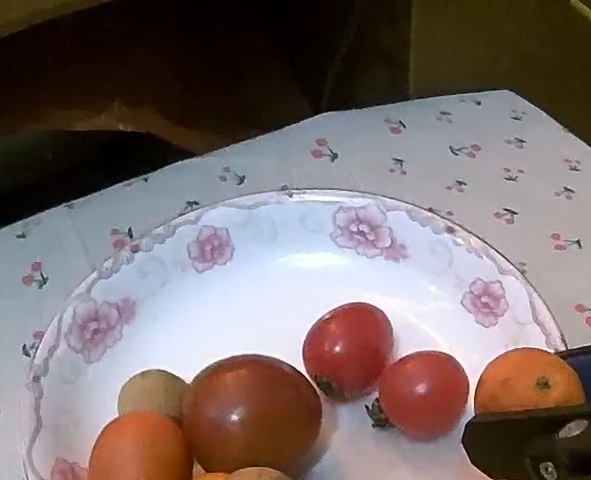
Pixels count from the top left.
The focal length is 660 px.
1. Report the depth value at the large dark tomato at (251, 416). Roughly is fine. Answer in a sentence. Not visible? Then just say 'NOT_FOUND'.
The range from the camera to the large dark tomato at (251, 416) is 0.18 meters.
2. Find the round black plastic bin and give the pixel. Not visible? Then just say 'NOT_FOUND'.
NOT_FOUND
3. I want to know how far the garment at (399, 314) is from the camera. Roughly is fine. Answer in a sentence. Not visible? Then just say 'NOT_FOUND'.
NOT_FOUND
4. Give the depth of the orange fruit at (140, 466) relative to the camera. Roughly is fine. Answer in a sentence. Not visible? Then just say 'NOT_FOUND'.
By my estimate, the orange fruit at (140, 466) is 0.18 meters from the camera.
